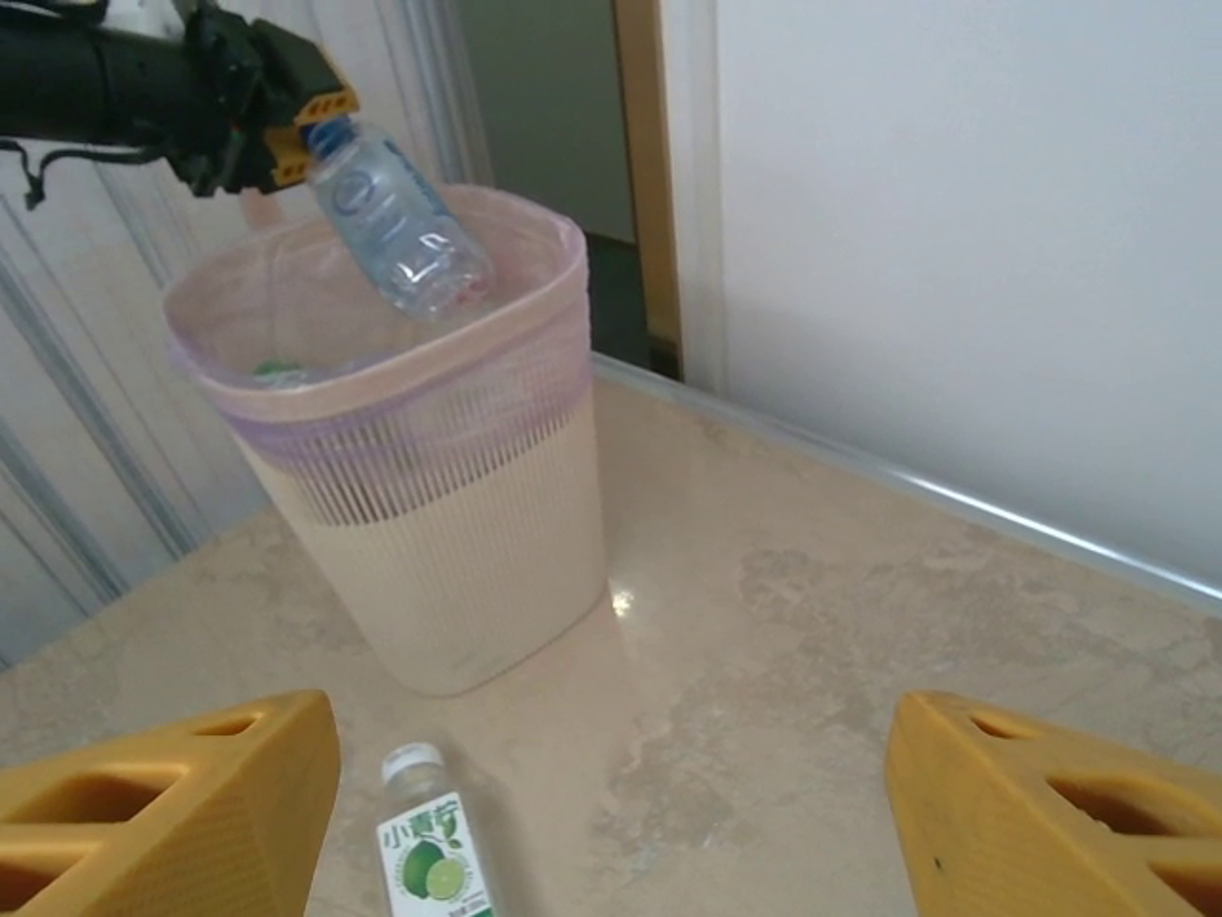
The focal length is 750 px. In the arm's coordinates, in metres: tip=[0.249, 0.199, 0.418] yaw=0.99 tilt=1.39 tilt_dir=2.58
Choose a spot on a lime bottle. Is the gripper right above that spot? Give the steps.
Lime bottle: at (434, 877)
Going straight down, the gripper lands: below the image
Gap right in the image ≈ -0.145 m
Gap up in the image ≈ 0.143 m
Image right, in the arm's axes = (cos(yaw), sin(yaw)) = (cos(0.99), sin(0.99)) = (0.549, 0.836)
Image up, in the arm's axes = (-sin(yaw), cos(yaw)) = (-0.836, 0.549)
Move = gap right × image right + gap up × image up = -0.145 × (0.549, 0.836) + 0.143 × (-0.836, 0.549) = (-0.199, -0.043) m
Target = tip + move = (0.249, 0.199) + (-0.199, -0.043) = (0.050, 0.156) m
Distance to move = √((-0.199)² + (-0.043)²) = 0.204 m
Lined up (within 0.02 m)? 0.204 ≥ 0.02, so no
